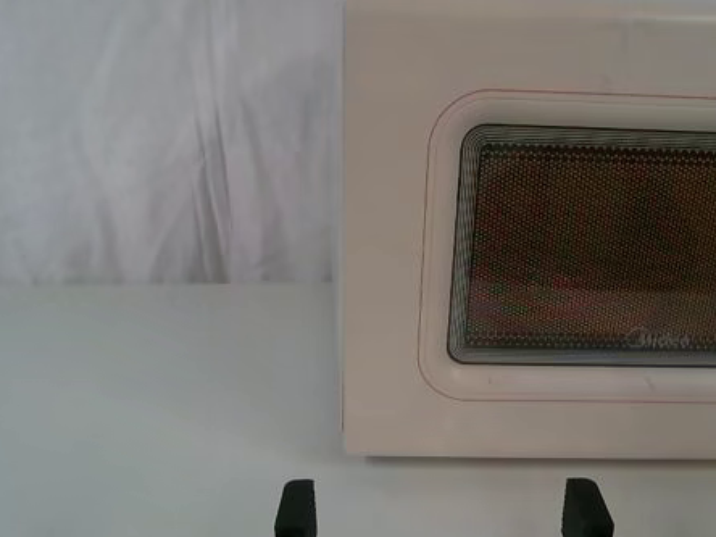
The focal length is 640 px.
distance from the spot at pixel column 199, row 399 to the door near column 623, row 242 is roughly 295mm
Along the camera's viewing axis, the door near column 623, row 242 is 316mm out.
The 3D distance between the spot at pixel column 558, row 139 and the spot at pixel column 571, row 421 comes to 161mm.
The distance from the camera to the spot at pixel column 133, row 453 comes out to 391mm.
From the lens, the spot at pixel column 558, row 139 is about 294mm away.
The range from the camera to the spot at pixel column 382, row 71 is 280mm.
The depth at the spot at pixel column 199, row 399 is 446mm.
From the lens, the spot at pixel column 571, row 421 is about 353mm away.
